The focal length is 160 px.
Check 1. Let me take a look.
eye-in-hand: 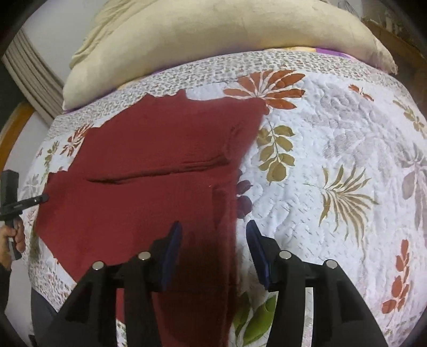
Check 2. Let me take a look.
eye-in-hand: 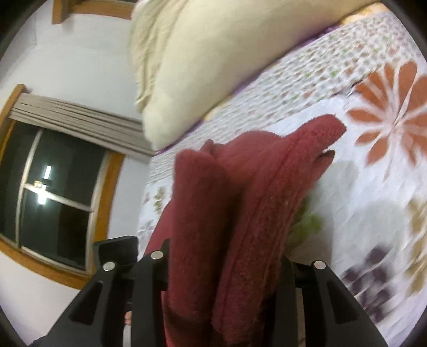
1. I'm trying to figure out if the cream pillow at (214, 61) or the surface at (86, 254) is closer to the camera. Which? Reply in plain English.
Of the cream pillow at (214, 61) and the surface at (86, 254), nearest the camera position is the cream pillow at (214, 61).
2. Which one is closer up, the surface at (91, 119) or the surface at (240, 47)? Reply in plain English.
Out of the surface at (91, 119) and the surface at (240, 47), closest to the camera is the surface at (240, 47).
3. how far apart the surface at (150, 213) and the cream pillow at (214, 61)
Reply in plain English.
The distance of the surface at (150, 213) from the cream pillow at (214, 61) is about 70.4 cm.
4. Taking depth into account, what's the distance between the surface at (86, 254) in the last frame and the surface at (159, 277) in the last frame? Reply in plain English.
Taking depth into account, the surface at (86, 254) in the last frame and the surface at (159, 277) in the last frame are 166.1 cm apart.
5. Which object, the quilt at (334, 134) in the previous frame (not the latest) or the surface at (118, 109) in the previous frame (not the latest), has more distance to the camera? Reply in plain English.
Looking at the quilt at (334, 134) in the previous frame (not the latest) and the surface at (118, 109) in the previous frame (not the latest), the one further back is the surface at (118, 109) in the previous frame (not the latest).
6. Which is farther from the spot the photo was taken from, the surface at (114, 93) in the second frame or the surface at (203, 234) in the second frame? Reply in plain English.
Of the surface at (114, 93) in the second frame and the surface at (203, 234) in the second frame, the one with the larger depth is the surface at (114, 93) in the second frame.
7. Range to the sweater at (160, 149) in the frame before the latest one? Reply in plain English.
The sweater at (160, 149) in the frame before the latest one has a depth from the camera of 24.5 cm.
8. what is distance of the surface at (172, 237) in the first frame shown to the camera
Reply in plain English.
The distance from the camera to the surface at (172, 237) in the first frame shown comes out to 8.8 cm.
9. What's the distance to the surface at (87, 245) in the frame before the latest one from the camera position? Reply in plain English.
The surface at (87, 245) in the frame before the latest one appears at a camera distance of 17.6 cm.
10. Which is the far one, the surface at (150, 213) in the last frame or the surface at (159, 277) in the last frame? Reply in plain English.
Of the two, the surface at (150, 213) in the last frame and the surface at (159, 277) in the last frame, the farther is the surface at (150, 213) in the last frame.
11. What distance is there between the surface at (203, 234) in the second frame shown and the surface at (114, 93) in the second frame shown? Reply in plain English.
As the crow flies, the surface at (203, 234) in the second frame shown to the surface at (114, 93) in the second frame shown is 159.3 cm.
